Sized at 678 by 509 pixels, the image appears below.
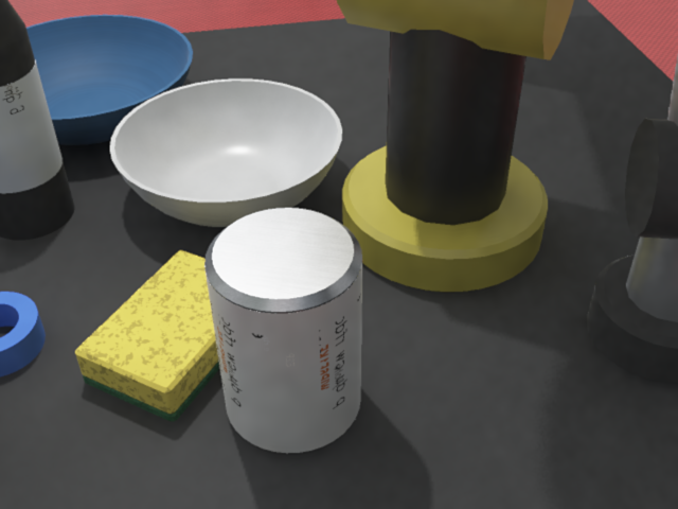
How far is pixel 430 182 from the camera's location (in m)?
0.50

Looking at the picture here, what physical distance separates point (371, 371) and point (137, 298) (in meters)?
0.14

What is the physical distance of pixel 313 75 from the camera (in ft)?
2.43

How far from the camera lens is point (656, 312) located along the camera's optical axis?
44.7cm

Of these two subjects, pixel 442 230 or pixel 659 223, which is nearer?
pixel 659 223

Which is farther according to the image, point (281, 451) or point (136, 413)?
point (136, 413)

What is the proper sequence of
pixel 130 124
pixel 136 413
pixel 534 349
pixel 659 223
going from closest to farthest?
pixel 659 223 → pixel 136 413 → pixel 534 349 → pixel 130 124

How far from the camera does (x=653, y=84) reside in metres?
0.72

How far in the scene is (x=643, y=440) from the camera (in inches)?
16.86

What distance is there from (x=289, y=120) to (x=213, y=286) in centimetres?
28.5

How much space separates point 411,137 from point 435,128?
19mm

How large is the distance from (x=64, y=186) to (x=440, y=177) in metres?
0.26

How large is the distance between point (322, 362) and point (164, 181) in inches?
10.54

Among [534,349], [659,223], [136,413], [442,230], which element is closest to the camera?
[659,223]

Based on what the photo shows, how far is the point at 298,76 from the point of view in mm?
740

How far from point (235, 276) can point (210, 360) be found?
105 millimetres

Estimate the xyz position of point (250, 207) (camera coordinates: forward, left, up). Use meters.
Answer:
(0.517, 0.056, 0.030)

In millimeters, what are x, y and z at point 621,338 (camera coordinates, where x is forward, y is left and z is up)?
(452, -157, -47)

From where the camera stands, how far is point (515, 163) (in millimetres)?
566

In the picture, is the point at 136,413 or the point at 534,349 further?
the point at 534,349

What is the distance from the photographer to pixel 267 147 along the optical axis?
24.79 inches

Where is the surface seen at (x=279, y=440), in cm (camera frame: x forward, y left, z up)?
(41.2, 3.0, -9.4)

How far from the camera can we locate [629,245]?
55.2cm
